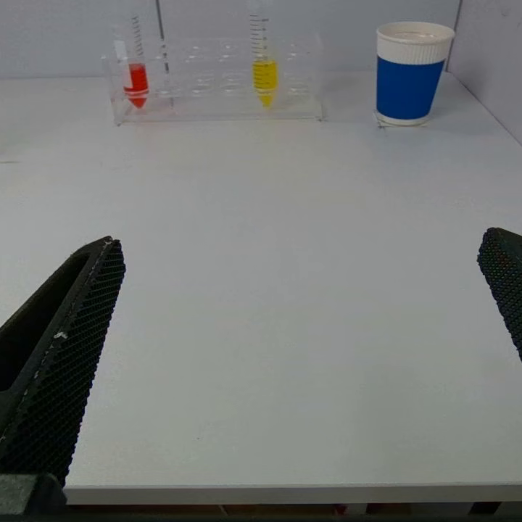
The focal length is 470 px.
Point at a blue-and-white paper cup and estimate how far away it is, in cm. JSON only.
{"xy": [415, 42], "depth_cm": 45.2}
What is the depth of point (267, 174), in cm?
44.0
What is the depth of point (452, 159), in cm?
45.5
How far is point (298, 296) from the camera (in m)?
0.31
